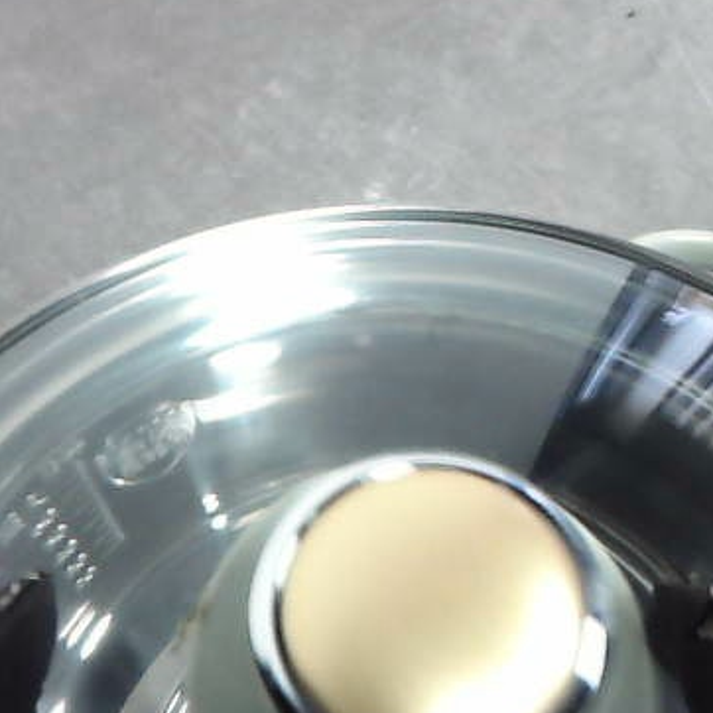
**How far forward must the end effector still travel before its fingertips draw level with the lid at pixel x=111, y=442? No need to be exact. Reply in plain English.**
The lid at pixel x=111, y=442 lies ahead of the gripper tips, along the gripper axis, by 7 cm.

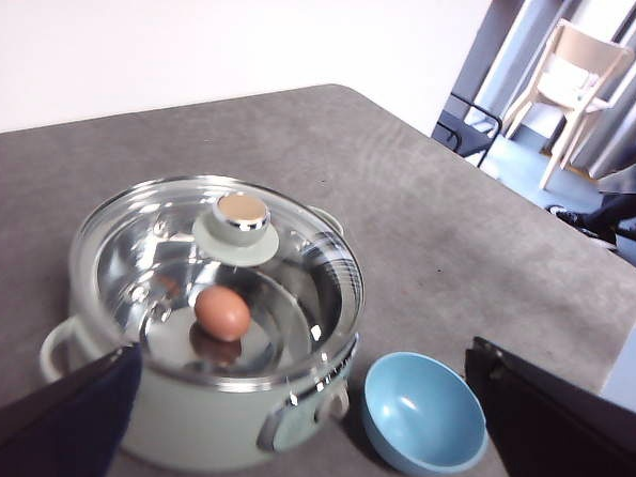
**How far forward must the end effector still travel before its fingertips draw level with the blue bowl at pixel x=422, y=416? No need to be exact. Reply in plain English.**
The blue bowl at pixel x=422, y=416 lies ahead of the gripper tips, along the gripper axis, by 28 cm.

